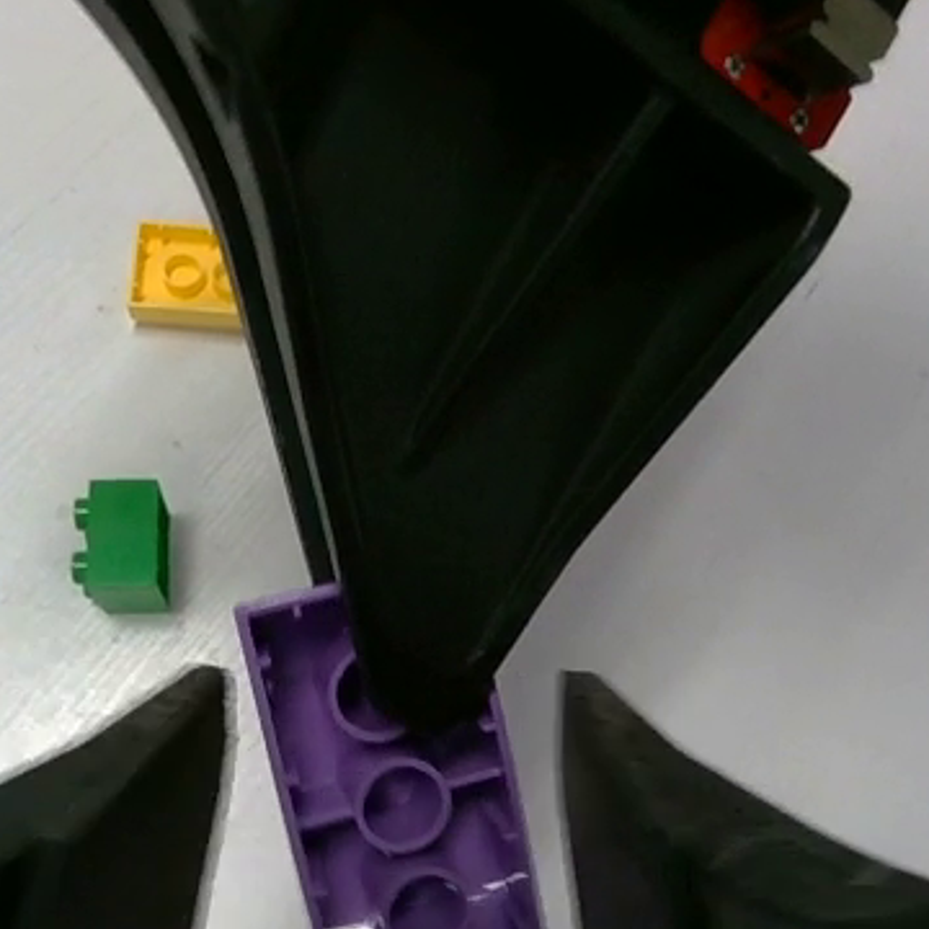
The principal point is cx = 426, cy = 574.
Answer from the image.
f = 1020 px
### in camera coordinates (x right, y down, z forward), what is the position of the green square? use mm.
(-84, -2, 279)

